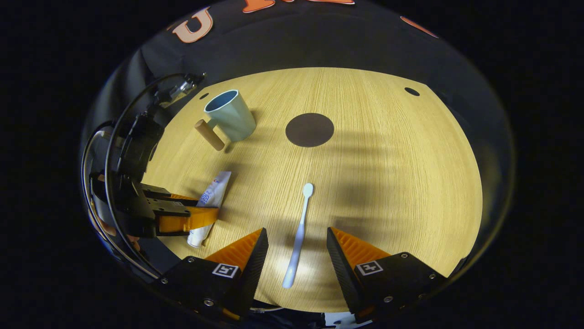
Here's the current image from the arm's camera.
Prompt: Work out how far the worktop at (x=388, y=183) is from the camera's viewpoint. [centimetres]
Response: approx. 17.7cm

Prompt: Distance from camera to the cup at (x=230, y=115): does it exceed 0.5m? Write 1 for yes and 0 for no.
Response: 0

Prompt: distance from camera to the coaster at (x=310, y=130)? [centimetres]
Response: approx. 24.7cm

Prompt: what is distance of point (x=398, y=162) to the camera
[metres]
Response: approx. 0.187m

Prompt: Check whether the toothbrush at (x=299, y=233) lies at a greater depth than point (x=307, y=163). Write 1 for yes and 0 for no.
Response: 0

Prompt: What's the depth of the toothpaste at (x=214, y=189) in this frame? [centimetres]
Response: approx. 19.6cm

